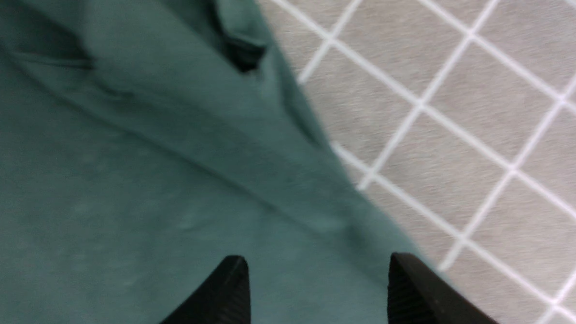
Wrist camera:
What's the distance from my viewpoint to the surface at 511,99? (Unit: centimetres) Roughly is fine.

19

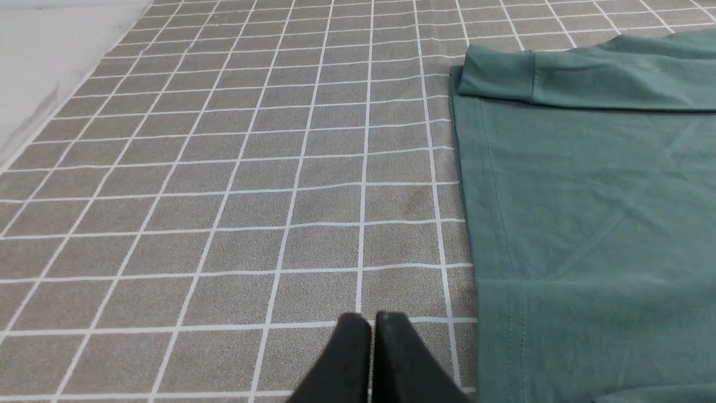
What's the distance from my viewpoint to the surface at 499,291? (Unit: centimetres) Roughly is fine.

30

